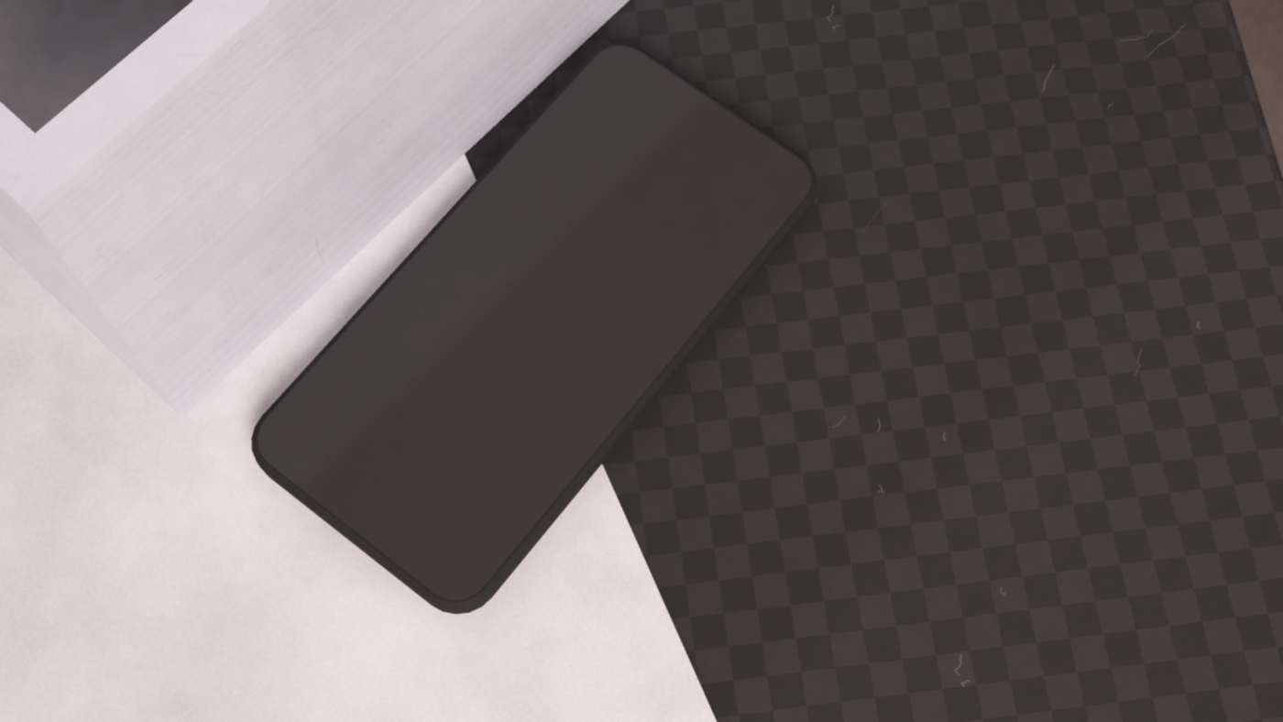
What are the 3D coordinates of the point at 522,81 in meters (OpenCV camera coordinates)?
(-0.033, -0.078, 0.464)

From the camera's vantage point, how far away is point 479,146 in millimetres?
467

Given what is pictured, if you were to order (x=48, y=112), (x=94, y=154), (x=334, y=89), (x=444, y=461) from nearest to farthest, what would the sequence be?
(x=94, y=154)
(x=334, y=89)
(x=444, y=461)
(x=48, y=112)

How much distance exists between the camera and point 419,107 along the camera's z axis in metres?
0.425

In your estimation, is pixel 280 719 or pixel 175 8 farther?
pixel 175 8

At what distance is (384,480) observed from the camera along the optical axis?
421 mm

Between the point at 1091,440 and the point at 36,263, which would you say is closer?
the point at 36,263

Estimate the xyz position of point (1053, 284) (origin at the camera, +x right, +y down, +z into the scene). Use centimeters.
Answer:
(11.3, -2.1, 45.3)

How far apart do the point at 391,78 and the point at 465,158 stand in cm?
6.3

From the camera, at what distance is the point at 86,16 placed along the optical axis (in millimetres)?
477

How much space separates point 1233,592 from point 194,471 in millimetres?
269

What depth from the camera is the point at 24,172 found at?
0.327 meters

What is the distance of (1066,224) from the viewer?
1.507 ft

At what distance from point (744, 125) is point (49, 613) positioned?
8.80 inches

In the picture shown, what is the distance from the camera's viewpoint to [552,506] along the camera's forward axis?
16.51 inches

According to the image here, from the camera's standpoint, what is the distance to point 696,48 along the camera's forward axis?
18.88 inches

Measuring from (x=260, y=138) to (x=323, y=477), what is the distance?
9.3 centimetres

